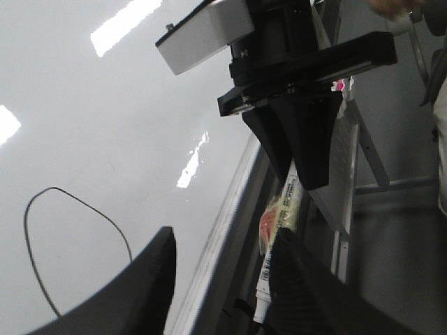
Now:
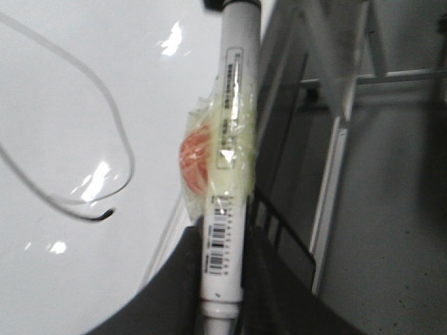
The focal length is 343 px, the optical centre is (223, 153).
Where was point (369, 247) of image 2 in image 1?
out of view
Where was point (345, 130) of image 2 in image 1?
[346, 243]
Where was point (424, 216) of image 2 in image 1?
out of view
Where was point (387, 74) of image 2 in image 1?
[389, 183]
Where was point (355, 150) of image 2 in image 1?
[371, 258]
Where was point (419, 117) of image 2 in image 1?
[428, 223]
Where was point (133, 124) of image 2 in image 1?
hidden
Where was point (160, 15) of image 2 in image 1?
[167, 172]
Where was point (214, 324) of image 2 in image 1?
out of view
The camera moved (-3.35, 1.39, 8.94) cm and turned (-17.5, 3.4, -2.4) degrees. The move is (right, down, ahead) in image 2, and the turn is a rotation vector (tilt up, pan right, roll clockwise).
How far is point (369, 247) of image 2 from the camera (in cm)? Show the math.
Same point in image 1: out of view, so can't triangulate
Depth ≈ 104.0 cm
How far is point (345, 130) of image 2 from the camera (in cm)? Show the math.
Same point in image 1: (346, 243)
Lens distortion: small
Without the rotation = (346, 243) rotated by (17.5, -3.4, 2.4) degrees = (318, 140)
Parallax in x = 318 - 345 = -27 px
Pixels from centre = 318 - 223 = 95 px
Depth = (focal length · move right - pixels from centre · move ahead) / parallax = (343 · (-3.35) - 95 · 8.94) / (-27) = (-1149.05 - 849.3) / (-27) = -1998.35 / (-27) = 74.0 cm
